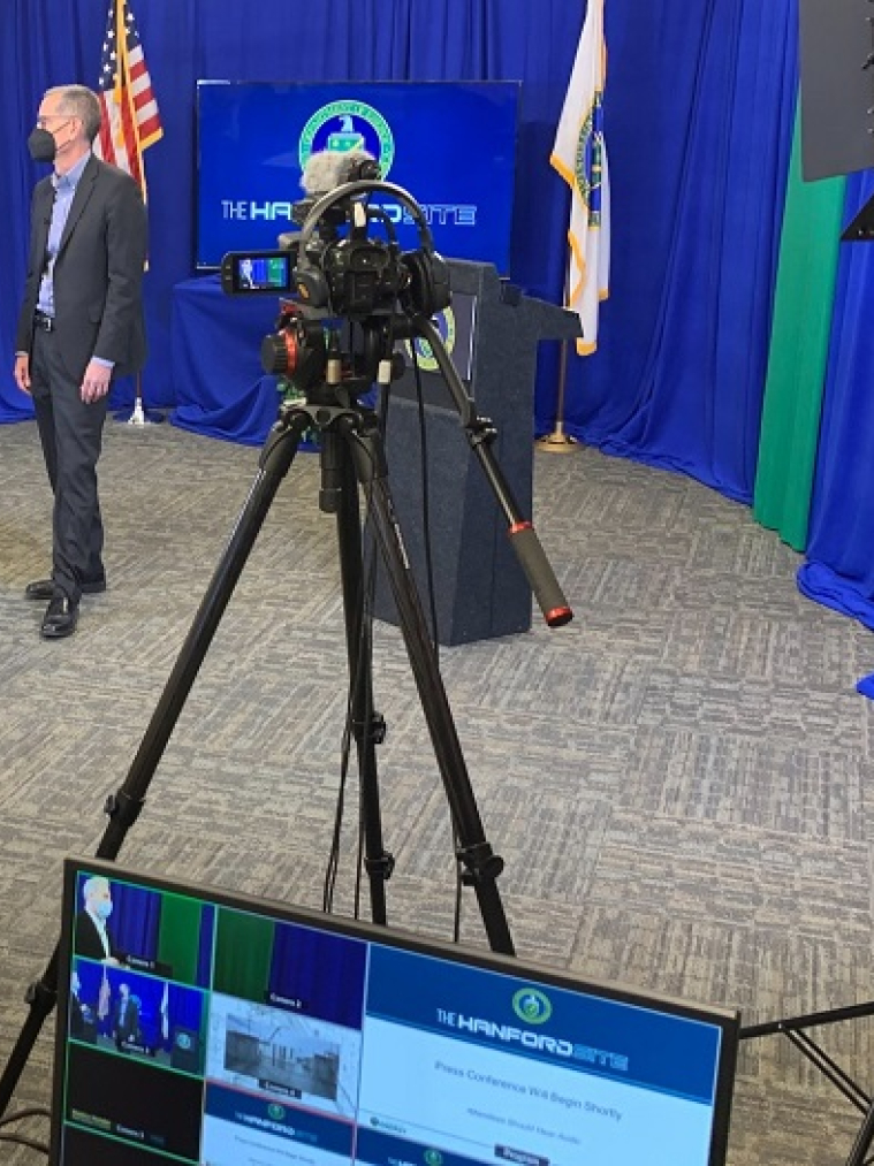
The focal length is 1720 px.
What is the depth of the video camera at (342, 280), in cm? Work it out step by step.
Edges: (346, 152), (346, 408)
Physical span ≈ 31.9 cm
Span in the image = 408 - 152 = 256 px
Distance from the camera = focal length · physical span / span in the image = 1720 · 31.9 / 256 = 214.3 cm
